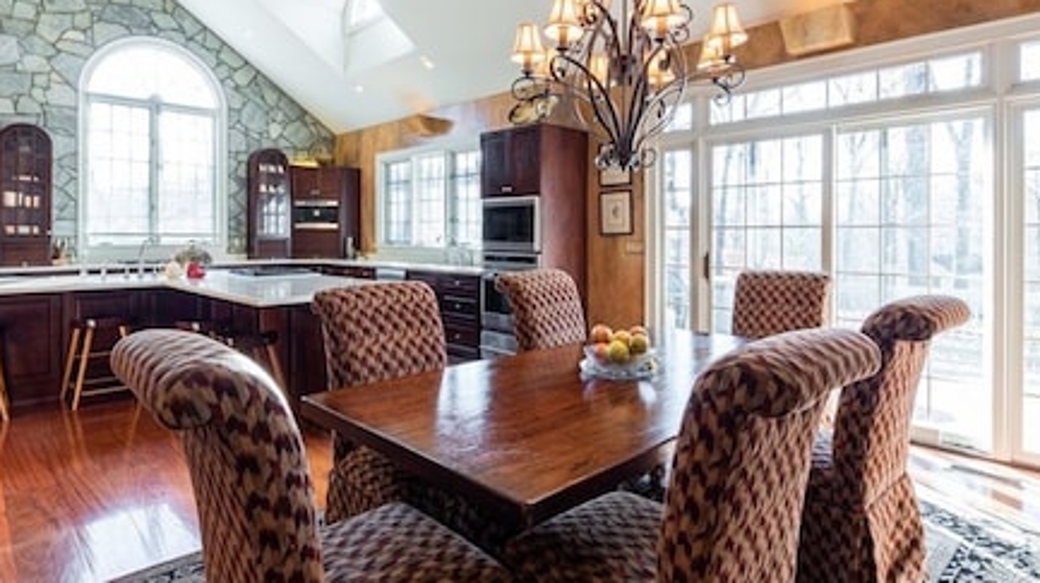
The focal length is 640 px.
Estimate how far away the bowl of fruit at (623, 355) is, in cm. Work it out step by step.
Edges: (579, 364), (658, 364)
Physical size ~ 27.4 cm
Size in the image = 658 - 579 = 79 px
Distance = focal length * physical size / size in the image = 640 * 27.4 / 79 = 222.0 cm
